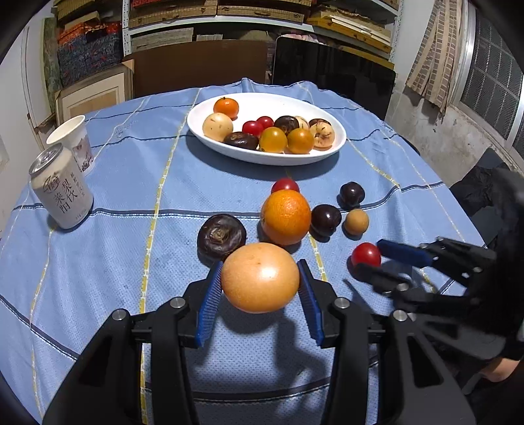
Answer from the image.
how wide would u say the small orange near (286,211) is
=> Close to 4.1 cm.
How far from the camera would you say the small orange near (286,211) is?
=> Depth: 15.6 cm.
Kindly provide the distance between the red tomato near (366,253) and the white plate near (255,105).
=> That's roughly 34.6 cm.
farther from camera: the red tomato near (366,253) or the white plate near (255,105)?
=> The white plate sits farther back.
